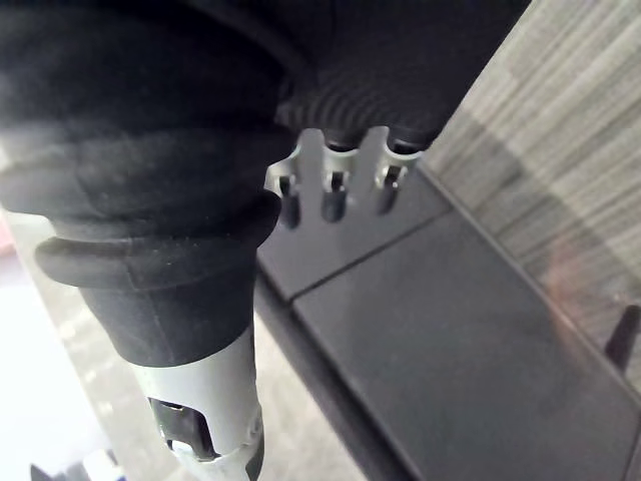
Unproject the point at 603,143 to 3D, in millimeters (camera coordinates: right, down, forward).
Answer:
(465, -171, 470)

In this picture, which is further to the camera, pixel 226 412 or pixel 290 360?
pixel 290 360

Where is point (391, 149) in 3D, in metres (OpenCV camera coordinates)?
(0.035, -0.043, 0.129)

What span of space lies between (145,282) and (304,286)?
0.251 metres

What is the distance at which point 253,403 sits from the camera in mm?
78

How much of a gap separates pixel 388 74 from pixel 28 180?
7.2cm

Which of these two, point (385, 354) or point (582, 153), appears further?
point (582, 153)

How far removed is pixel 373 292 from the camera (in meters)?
0.318

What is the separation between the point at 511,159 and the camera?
592 mm

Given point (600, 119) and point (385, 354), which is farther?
point (600, 119)

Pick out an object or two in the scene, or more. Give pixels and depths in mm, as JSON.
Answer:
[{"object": "floor", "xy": [561, 151], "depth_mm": 520}]

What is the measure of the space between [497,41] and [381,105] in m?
0.029

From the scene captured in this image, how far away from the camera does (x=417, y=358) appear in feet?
0.978

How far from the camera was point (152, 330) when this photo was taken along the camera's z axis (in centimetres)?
5.6

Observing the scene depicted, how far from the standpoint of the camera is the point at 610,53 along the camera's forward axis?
1.373 ft

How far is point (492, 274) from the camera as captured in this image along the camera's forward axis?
375mm

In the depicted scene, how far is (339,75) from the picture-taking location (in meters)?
0.067

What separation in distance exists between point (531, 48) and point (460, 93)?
590 mm
